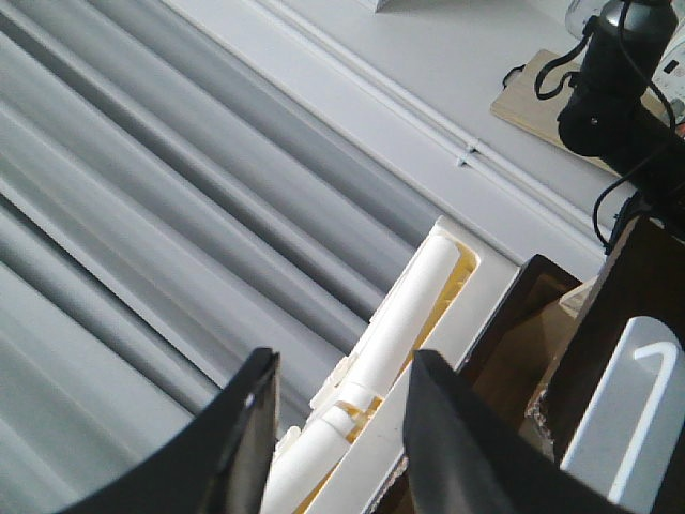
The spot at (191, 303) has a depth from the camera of 94 centimetres.
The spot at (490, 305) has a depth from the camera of 38 centimetres.
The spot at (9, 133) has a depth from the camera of 104 centimetres.
